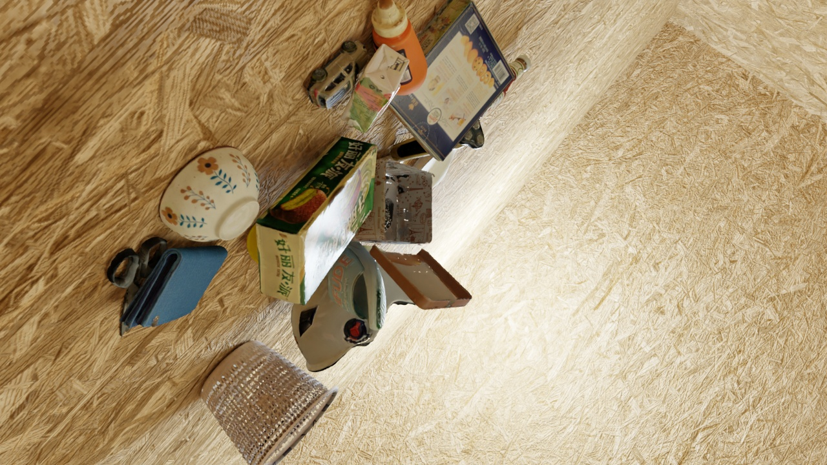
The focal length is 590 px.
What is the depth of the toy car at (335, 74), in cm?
69.0
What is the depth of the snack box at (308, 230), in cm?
77.9
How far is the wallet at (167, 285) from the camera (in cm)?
70.6
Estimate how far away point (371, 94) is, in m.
0.708
